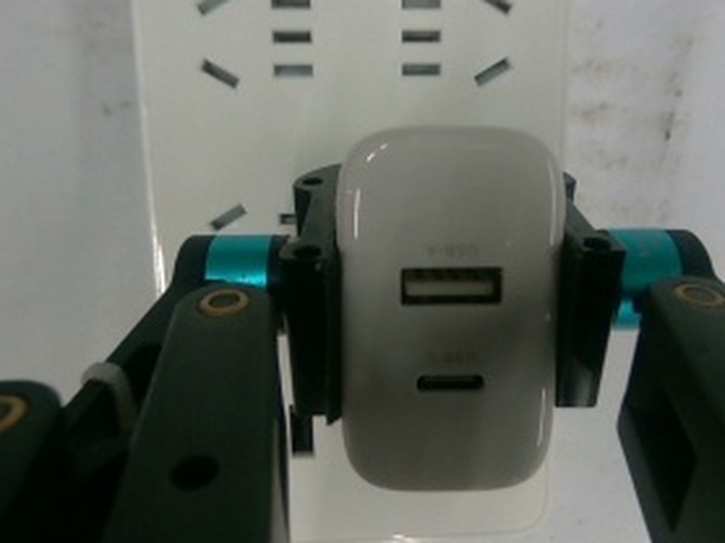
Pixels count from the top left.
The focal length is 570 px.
the white plug adapter aperture needed: 34 millimeters
the white plug adapter real-world length: 61 millimeters
